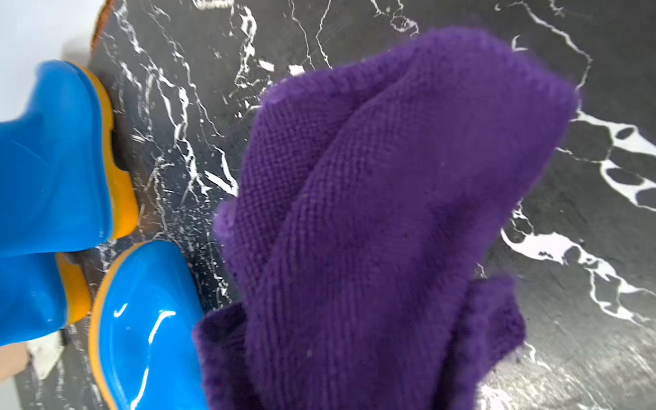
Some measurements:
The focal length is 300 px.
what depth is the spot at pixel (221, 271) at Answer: 30.6 cm
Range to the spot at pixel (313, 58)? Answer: 23.0 cm
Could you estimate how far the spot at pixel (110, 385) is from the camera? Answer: 28.3 cm
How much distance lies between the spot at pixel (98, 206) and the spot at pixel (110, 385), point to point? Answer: 16.7 cm
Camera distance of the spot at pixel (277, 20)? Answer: 24.5 cm
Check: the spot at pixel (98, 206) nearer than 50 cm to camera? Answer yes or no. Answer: Yes
